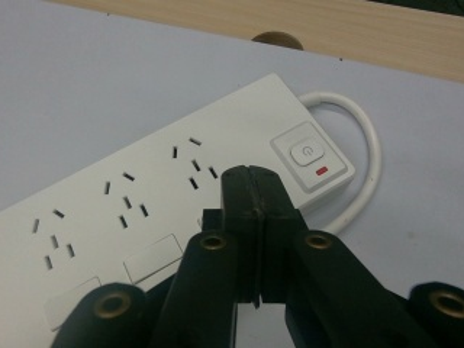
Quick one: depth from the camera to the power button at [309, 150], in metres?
about 0.178 metres
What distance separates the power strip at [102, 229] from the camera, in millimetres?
about 171 millimetres
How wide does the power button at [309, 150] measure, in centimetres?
about 1.7 centimetres
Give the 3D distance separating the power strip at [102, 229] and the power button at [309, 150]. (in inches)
about 4.8 inches
